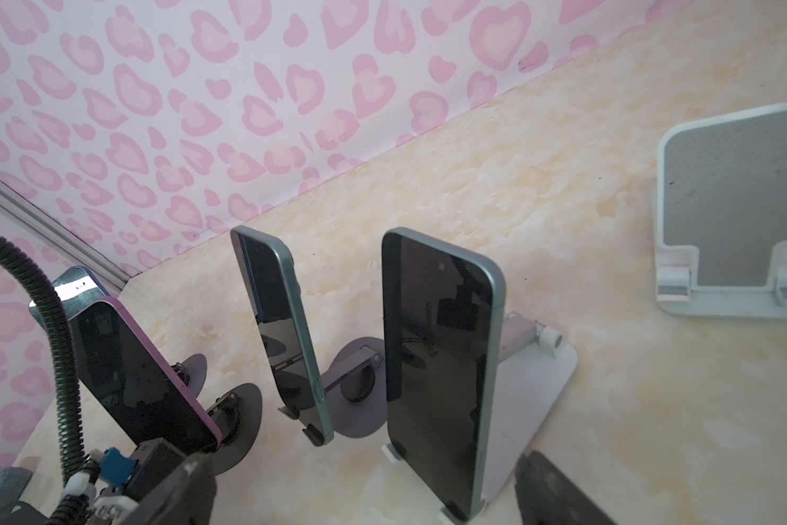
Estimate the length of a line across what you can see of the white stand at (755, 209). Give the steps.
Actual size ≈ 10.4 cm
Opposite edges: (752, 316), (759, 108)
Apparent size = √((759 − 752)² + (316 − 108)²) = 208 px
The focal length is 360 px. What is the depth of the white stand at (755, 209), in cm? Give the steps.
Distance from the camera = focal length × actual size ÷ apparent size = 360 × 10.4 ÷ 208 = 18.0 cm
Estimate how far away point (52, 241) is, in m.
0.75
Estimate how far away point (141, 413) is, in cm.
29.4
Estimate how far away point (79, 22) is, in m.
0.49
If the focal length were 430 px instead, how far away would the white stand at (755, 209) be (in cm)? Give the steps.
Distance from the camera = focal length × actual size ÷ apparent size = 430 × 10.4 ÷ 208 = 21.5 cm
